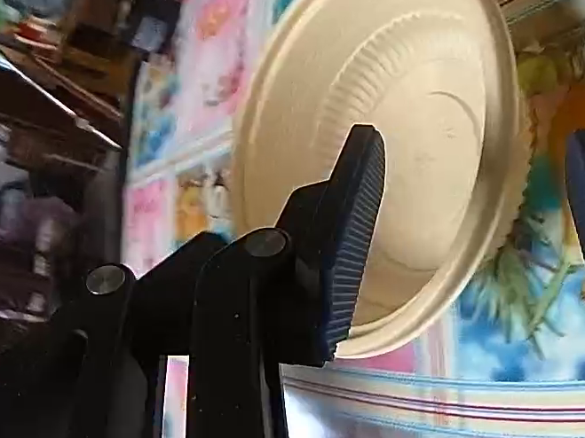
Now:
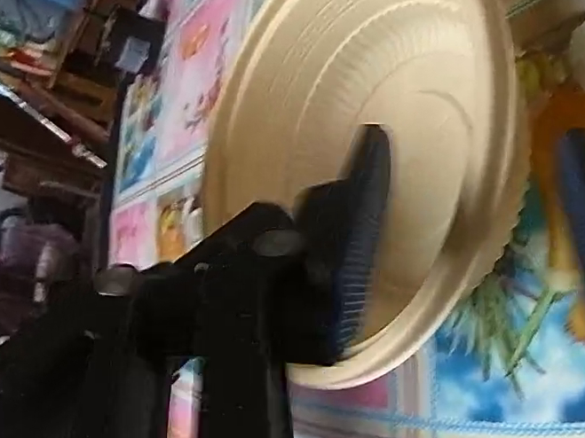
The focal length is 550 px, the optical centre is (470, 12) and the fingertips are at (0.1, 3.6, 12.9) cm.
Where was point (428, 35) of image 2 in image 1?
[438, 43]
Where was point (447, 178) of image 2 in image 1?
[458, 170]
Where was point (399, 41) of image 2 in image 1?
[412, 46]
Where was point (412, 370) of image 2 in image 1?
[436, 335]
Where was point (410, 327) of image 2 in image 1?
[427, 305]
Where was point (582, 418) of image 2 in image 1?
out of view
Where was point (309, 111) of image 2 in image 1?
[327, 108]
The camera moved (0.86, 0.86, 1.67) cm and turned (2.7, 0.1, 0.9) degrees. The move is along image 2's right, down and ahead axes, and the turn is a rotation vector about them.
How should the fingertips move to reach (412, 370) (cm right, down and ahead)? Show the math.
Match in image 1: (436, 335)
Lens distortion: too large to triangulate
Estimated depth ≈ 15.0 cm
Right of the camera ≈ -1.9 cm
Down from the camera ≈ 11.7 cm
From the fingertips = (right, down, depth) − fingertips = (-1.9, 11.7, 15.0) − (0.1, 3.6, 12.9) = (-2.0, 8.1, 2.1) cm
Between the fingers? no
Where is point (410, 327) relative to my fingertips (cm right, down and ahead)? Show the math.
Match in image 1: (427, 305)
Lens distortion: too large to triangulate
Estimated depth ≈ 11.0 cm
Right of the camera ≈ -1.4 cm
Down from the camera ≈ 7.2 cm
From the fingertips = (right, down, depth) − fingertips = (-1.4, 7.2, 11.0) − (0.1, 3.6, 12.9) = (-1.5, 3.6, -1.9) cm
Between the fingers? no
